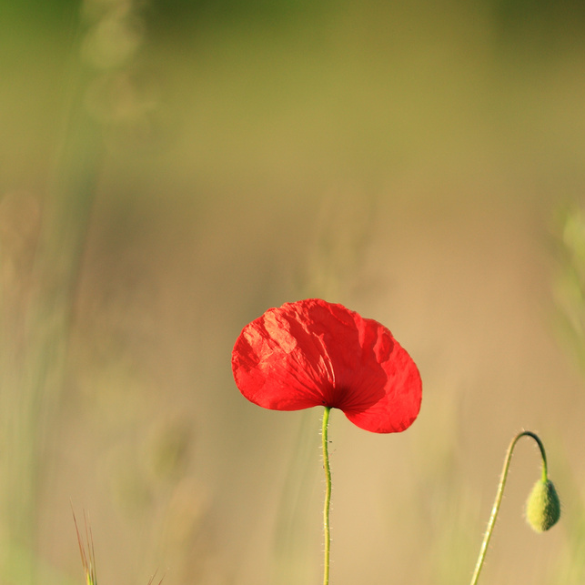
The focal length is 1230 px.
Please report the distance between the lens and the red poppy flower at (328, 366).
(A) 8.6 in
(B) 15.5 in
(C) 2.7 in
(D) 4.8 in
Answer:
(B)
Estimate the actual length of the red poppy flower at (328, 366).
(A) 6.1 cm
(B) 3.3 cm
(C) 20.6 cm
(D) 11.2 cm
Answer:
(A)
